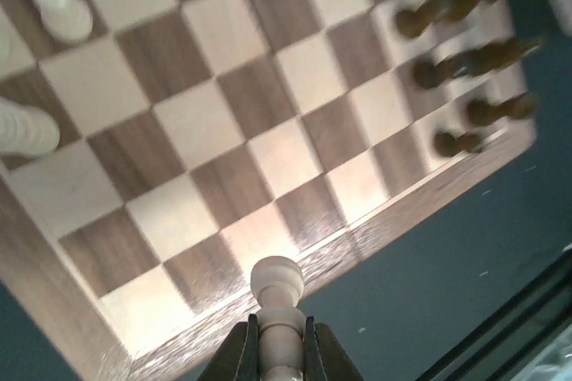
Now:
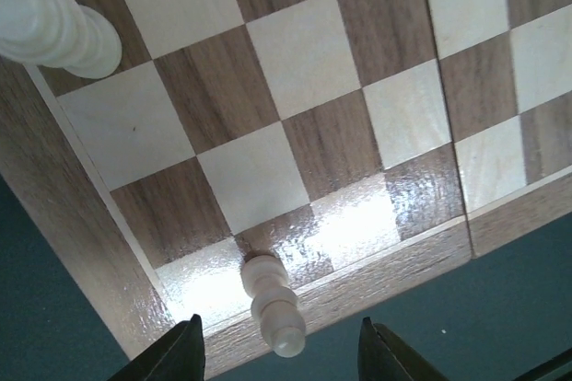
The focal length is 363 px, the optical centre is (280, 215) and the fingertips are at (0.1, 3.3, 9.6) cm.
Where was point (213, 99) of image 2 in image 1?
[133, 162]
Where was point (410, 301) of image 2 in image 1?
[318, 302]
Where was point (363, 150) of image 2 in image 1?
[255, 186]
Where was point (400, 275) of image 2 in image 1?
[305, 280]
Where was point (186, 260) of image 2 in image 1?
[125, 288]
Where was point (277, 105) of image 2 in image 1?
[183, 160]
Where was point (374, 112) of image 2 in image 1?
[259, 158]
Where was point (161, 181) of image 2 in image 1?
[98, 227]
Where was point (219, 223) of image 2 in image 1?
[149, 254]
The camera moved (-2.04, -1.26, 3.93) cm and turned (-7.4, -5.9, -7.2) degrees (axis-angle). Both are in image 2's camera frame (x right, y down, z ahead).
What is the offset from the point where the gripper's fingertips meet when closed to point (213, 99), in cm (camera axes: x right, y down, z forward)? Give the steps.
Match in image 1: (133, 162)
Lens distortion: small
Without the rotation = (133, 162) rotated by (7.4, 5.9, 7.2) degrees = (182, 100)
Disparity in x = 182 − 213 = -31 px
Pixels from centre = 182 − 280 = -98 px
Depth = (focal length × move right − pixels from centre × move ahead) ÷ disparity = (363 × (-2.04) − (-98) × 3.93) ÷ (-31) = (-740.52 − (-385.14)) ÷ (-31) = -355.38 ÷ (-31) = 11.5 cm
Right of the camera = (x − centre x) × depth ÷ focal length = (213 − 280) × 11.5 ÷ 363 = -2.1 cm
Down from the camera = (y − centre y) × depth ÷ focal length = (99 − 215) × 11.5 ÷ 363 = -3.7 cm
From the fingertips = (right, down, depth) − fingertips = (-2.1, -3.7, 11.5) − (0.1, 3.3, 9.6) = (-2.2, -7.0, 1.9) cm
Between the fingers? no
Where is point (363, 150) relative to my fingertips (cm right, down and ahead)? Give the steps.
Match in image 1: (255, 186)
Lens distortion: small
Without the rotation = (255, 186) rotated by (7.4, 5.9, 7.2) degrees = (299, 138)
Disparity in x = 299 − 363 = -64 px
Pixels from centre = 299 − 280 = 19 px
Depth = (focal length × move right − pixels from centre × move ahead) ÷ disparity = (363 × (-2.04) − 19 × 3.93) ÷ (-64) = (-740.52 − 74.67) ÷ (-64) = -815.19 ÷ (-64) = 12.7 cm
Right of the camera = (x − centre x) × depth ÷ focal length = (363 − 280) × 12.7 ÷ 363 = 2.9 cm
Down from the camera = (y − centre y) × depth ÷ focal length = (150 − 215) × 12.7 ÷ 363 = -2.3 cm
From the fingertips = (right, down, depth) − fingertips = (2.9, -2.3, 12.7) − (0.1, 3.3, 9.6) = (2.8, -5.6, 3.1) cm
Between the fingers? no
